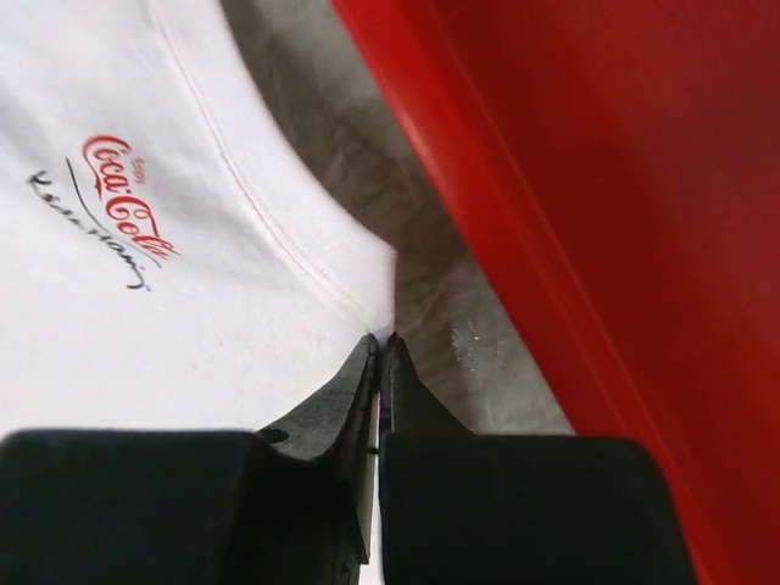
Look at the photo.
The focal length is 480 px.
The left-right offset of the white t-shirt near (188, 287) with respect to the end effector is 9 cm left.
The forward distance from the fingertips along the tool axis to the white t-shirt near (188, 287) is 6 cm.
